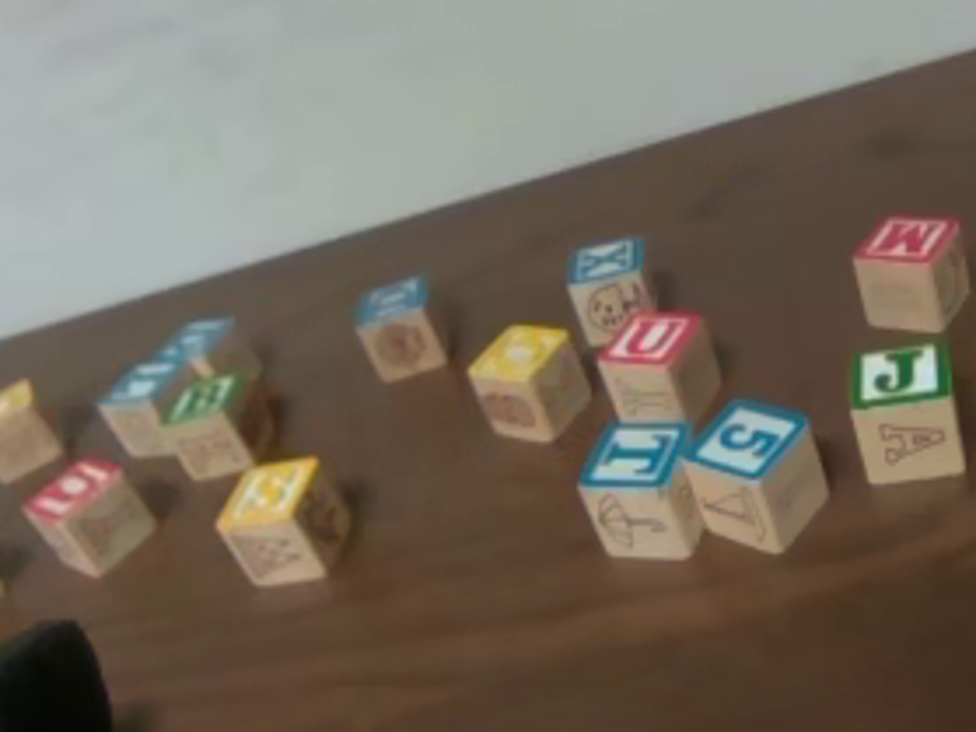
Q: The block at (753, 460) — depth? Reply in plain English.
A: Approximately 330 millimetres.
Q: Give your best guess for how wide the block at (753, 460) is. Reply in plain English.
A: Around 41 millimetres across.
